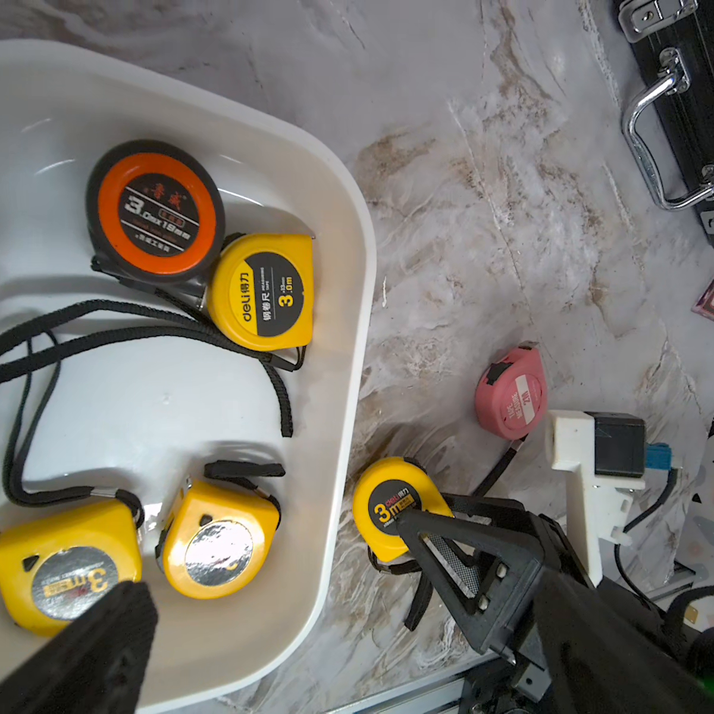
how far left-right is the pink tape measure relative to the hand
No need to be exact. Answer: The lateral move that lines the hand up with the pink tape measure is 13 cm to the right.
